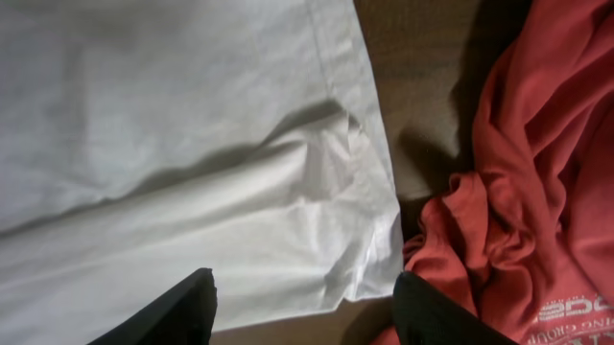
- the red garment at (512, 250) forward offset from the gripper tips along the approach axis: 74 millimeters
- L/R of the red garment w.r.t. gripper: right
